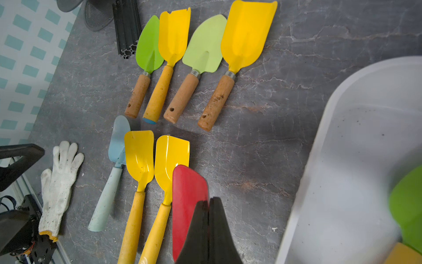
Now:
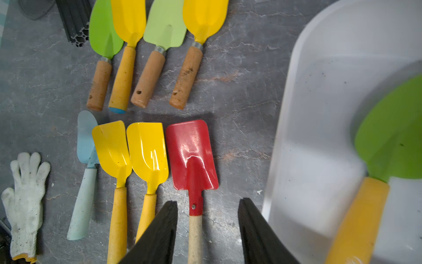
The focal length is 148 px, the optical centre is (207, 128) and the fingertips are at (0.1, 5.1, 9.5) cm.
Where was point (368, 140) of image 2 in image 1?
[405, 203]
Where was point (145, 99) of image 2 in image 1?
[176, 116]
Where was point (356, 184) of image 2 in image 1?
[387, 248]
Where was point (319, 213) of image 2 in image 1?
out of view
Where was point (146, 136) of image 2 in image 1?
[172, 149]
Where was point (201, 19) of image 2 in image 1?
[237, 50]
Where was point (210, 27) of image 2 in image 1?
[245, 58]
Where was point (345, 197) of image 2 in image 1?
[371, 259]
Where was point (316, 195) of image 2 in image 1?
[337, 248]
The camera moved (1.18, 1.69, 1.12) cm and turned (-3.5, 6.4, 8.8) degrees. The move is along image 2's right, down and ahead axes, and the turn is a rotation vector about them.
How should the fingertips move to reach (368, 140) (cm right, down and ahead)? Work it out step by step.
In image 1: (405, 203)
Lens distortion: small, but non-square pixels can throw off triangulation
Depth by eye ~ 14.8 cm
Right of the camera = (x - centre x) * depth / focal length = (368 - 207) * 14.8 / 148 = 16.1 cm
Down from the camera = (y - centre y) * depth / focal length = (140 - 128) * 14.8 / 148 = 1.2 cm
Offset = (right, down, depth) - fingertips = (16.1, 1.2, 14.8) - (0.1, 5.1, 9.5) = (16.0, -3.9, 5.3) cm
Would closing now pinch that exact spot? no
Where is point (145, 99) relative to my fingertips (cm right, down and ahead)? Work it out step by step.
In image 1: (176, 116)
Lens distortion: small, but non-square pixels can throw off triangulation
Depth by eye ~ 21.1 cm
Right of the camera ~ -8.8 cm
Down from the camera ~ -3.8 cm
Offset = (right, down, depth) - fingertips = (-8.8, -3.8, 21.1) - (0.1, 5.1, 9.5) = (-8.9, -8.9, 11.6) cm
Would closing now pinch that exact spot? no
